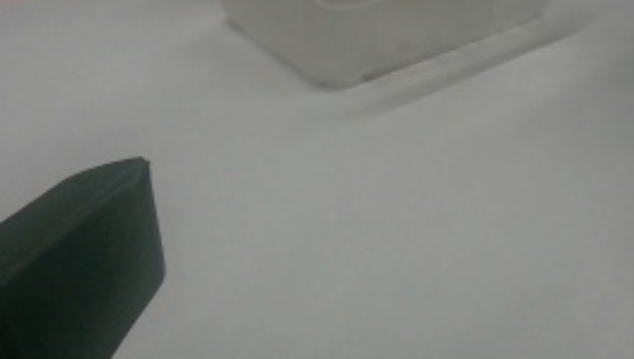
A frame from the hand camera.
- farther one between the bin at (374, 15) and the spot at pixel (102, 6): spot at pixel (102, 6)
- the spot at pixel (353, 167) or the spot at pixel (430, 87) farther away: spot at pixel (430, 87)
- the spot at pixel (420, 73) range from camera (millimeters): 318
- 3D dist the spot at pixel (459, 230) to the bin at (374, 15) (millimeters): 129
